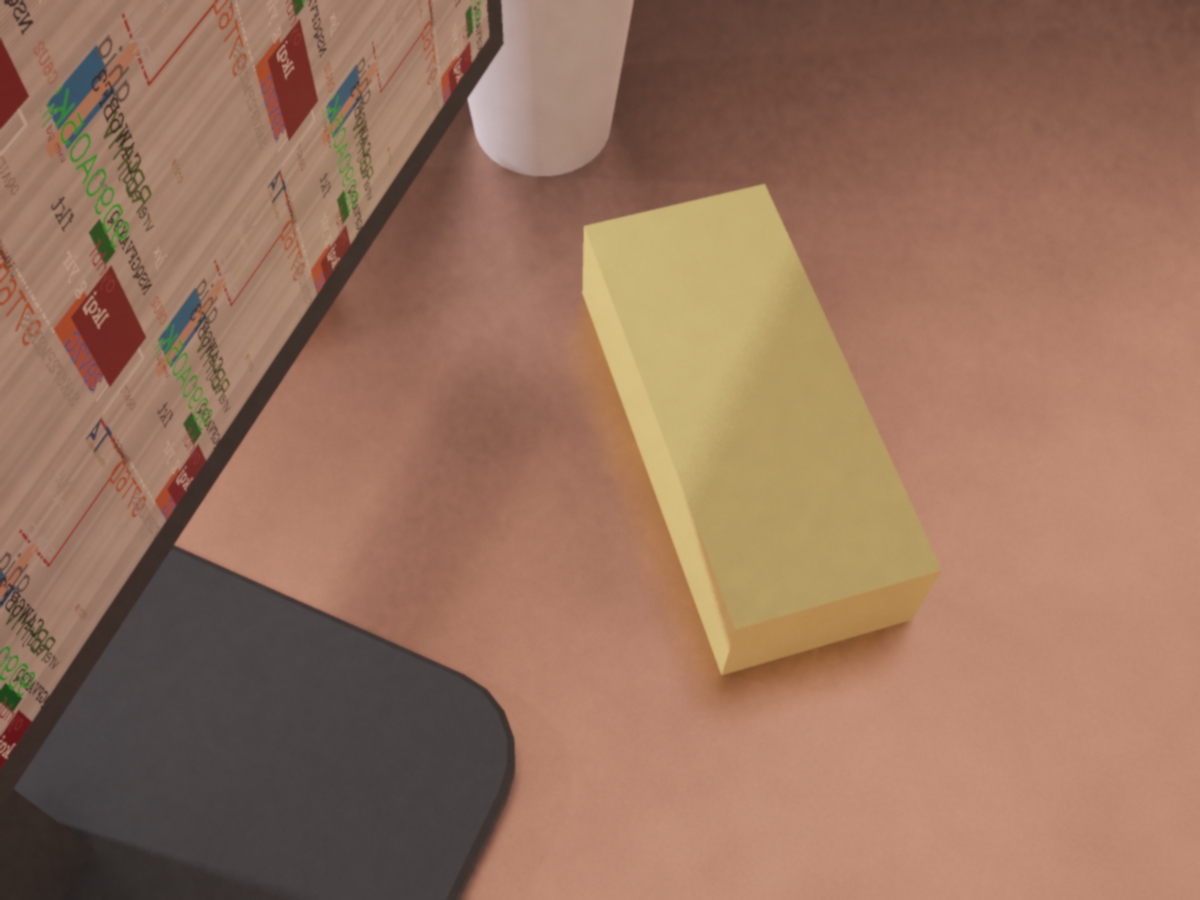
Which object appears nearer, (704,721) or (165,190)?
(165,190)

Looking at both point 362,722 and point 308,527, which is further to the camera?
point 308,527

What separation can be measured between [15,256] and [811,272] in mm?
294

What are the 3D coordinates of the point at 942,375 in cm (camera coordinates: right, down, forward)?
(11.0, -2.4, 44.4)

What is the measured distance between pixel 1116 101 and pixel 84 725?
1.325 ft

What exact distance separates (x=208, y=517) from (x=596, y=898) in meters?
0.160

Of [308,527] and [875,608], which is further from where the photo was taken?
[308,527]

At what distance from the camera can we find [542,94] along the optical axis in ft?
1.435

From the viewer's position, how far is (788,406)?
0.395 m

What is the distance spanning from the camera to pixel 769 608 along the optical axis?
36.5 cm

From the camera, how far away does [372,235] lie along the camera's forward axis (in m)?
0.351

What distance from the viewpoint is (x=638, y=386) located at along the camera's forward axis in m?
0.405

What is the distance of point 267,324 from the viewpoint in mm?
313

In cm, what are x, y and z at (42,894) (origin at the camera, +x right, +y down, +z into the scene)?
(-13.7, 10.9, 33.9)

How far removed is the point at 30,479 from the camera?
247mm

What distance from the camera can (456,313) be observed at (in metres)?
0.451

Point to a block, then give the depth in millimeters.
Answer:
(752, 430), 391 millimeters

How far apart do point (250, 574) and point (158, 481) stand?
0.118 metres
